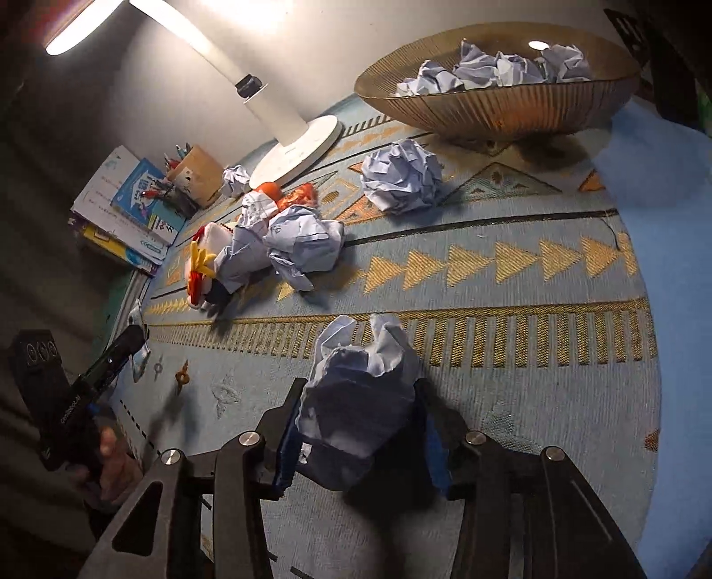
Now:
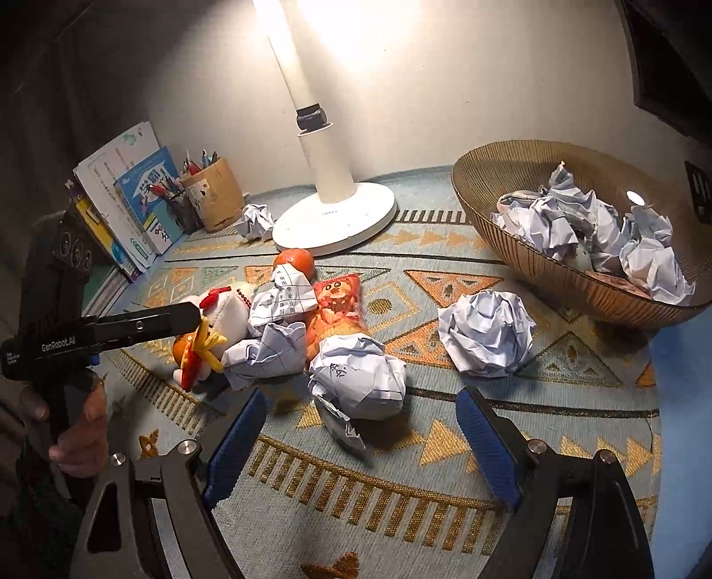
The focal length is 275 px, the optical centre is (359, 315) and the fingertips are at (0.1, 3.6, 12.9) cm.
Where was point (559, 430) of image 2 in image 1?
[491, 238]
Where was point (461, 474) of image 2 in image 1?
[399, 292]
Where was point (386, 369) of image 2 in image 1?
[314, 221]
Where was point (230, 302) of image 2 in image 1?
[213, 228]
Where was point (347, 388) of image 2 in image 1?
[284, 239]
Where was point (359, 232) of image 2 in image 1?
[310, 154]
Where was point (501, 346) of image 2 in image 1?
[406, 179]
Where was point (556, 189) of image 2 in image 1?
[464, 62]
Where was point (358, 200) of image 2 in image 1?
[308, 133]
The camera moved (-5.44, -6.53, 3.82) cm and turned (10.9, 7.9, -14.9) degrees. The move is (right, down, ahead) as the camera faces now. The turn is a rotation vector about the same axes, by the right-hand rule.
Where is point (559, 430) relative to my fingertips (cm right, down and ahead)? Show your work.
In image 1: (491, 238)
Lens distortion: too large to triangulate
Estimated depth ≈ 11.7 cm
Right of the camera ≈ 11.5 cm
Down from the camera ≈ 6.6 cm
Offset = (right, down, depth) − fingertips = (11.5, 6.6, 11.7) − (0.1, 3.6, 12.9) = (11.4, 3.0, -1.2) cm
If I closed now, would that point be between the fingertips? no
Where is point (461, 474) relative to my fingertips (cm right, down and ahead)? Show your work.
In image 1: (399, 292)
Lens distortion: too large to triangulate
Estimated depth ≈ 12.3 cm
Right of the camera ≈ 5.5 cm
Down from the camera ≈ 8.5 cm
Offset = (right, down, depth) − fingertips = (5.5, 8.5, 12.3) − (0.1, 3.6, 12.9) = (5.4, 4.9, -0.6) cm
If I closed now, would that point be between the fingertips? no
